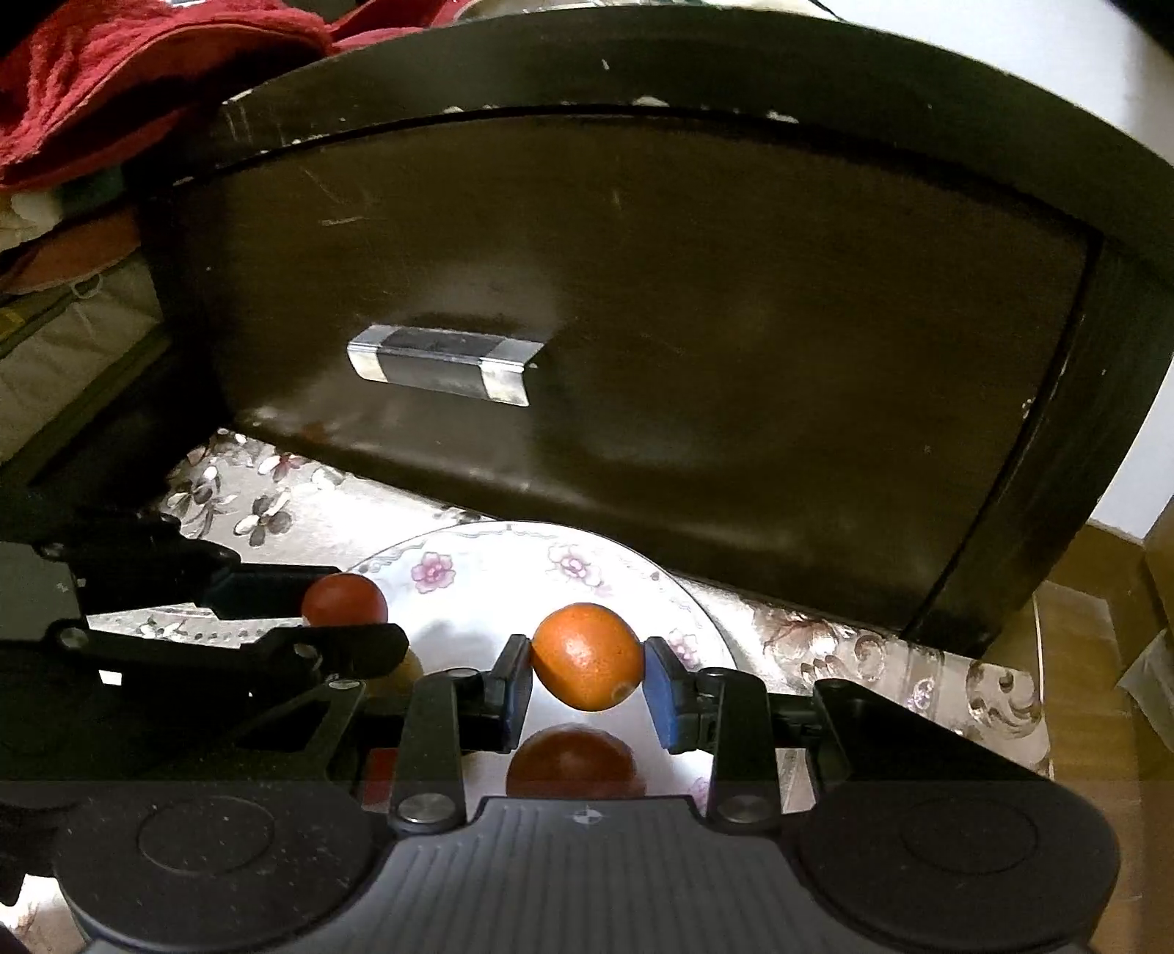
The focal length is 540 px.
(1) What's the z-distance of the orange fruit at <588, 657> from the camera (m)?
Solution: 0.126 m.
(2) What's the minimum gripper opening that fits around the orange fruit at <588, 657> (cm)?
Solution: 2.5 cm.
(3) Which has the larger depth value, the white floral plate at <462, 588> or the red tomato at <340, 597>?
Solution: The white floral plate.
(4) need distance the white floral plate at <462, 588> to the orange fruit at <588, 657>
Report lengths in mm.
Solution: 116 mm.
